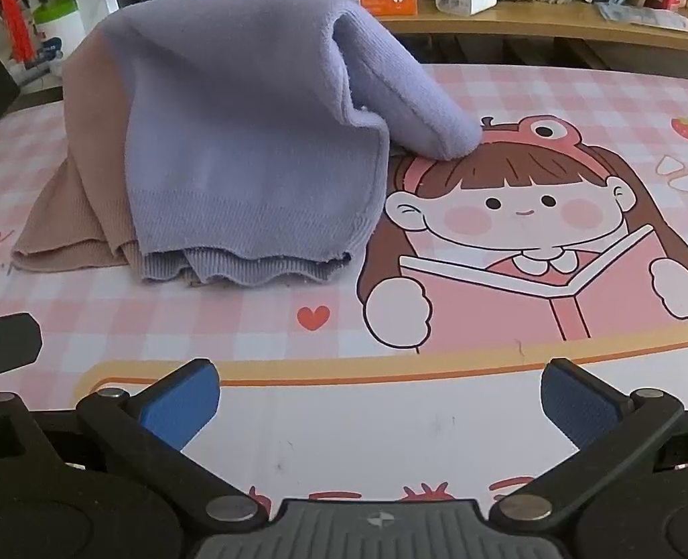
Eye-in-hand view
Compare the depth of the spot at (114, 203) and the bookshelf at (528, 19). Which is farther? bookshelf at (528, 19)
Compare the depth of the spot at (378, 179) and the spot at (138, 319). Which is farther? spot at (378, 179)
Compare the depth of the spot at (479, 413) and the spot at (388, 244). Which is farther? spot at (388, 244)
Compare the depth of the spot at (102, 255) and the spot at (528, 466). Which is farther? spot at (102, 255)
